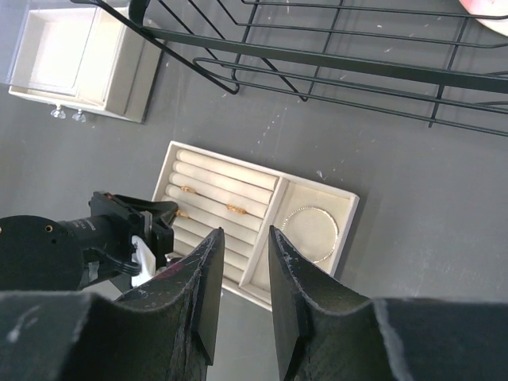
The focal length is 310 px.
**hey, could you tell me where the small crystal knob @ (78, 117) is compared to the gripper's fingertips? i'd like x, y, z in cm, with the camera's axes being x right, y down, z forward.**
(-26.5, -13.6, 32.2)

